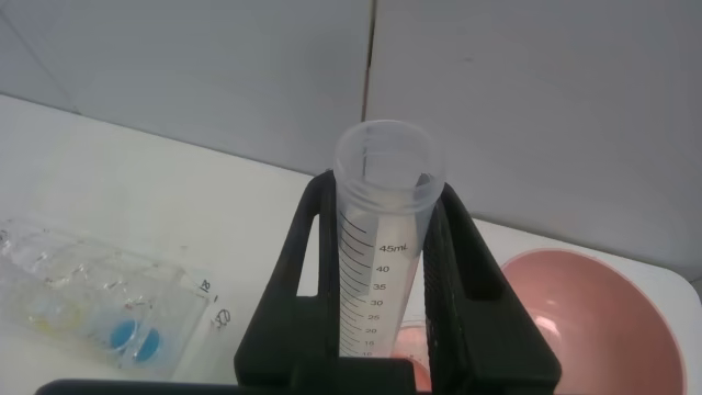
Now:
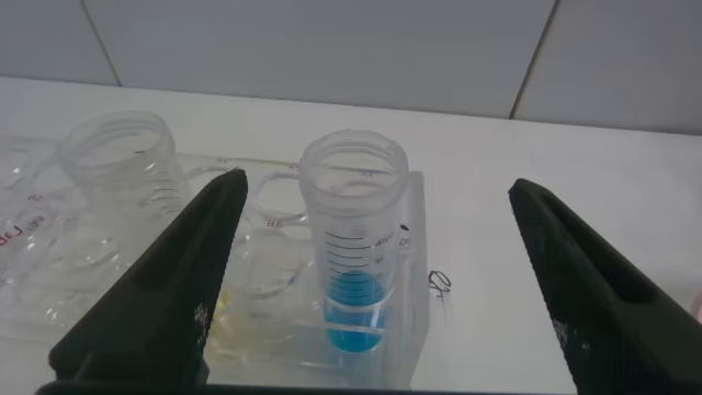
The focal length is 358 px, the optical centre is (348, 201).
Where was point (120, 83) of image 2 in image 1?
[77, 111]
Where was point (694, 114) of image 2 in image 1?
[487, 206]
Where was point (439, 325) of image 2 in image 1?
[206, 345]
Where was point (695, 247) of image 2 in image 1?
[408, 318]
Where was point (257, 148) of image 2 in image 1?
[154, 191]
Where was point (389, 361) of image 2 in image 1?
[166, 363]
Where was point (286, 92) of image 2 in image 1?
[191, 140]
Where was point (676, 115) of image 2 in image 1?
[474, 204]
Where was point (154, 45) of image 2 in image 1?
[93, 96]
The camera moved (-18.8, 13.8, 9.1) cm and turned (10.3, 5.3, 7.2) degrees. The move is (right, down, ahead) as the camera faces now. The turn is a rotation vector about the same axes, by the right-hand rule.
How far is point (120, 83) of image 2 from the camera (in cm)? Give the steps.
Same point in image 1: (77, 111)
Lens distortion: small
Corrected for the turn = (77, 111) rotated by (-10.3, -5.3, -7.2) degrees = (22, 211)
Shift in y = 211 − 83 = 128 px
Pixels from centre = 211 − 201 = 10 px
Depth = (focal length × move down − pixels from centre × move ahead) ÷ shift = (358 × 13.8 − 10 × 9.1) ÷ 128 = (4940.4 − 91) ÷ 128 = 4849.4 ÷ 128 = 37.9 cm
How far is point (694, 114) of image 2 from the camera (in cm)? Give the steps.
Same point in image 1: (487, 206)
Lens distortion: small
Corrected for the turn = (487, 206) rotated by (-10.3, -5.3, -7.2) degrees = (455, 255)
Shift in x = 455 − 694 = -239 px
Pixels from centre = 455 − 348 = 107 px
Depth = (focal length × move right − pixels from centre × move ahead) ÷ shift = (358 × (-18.8) − 107 × 9.1) ÷ (-239) = (-6730.4 − 973.7) ÷ (-239) = -7704.1 ÷ (-239) = 32.2 cm
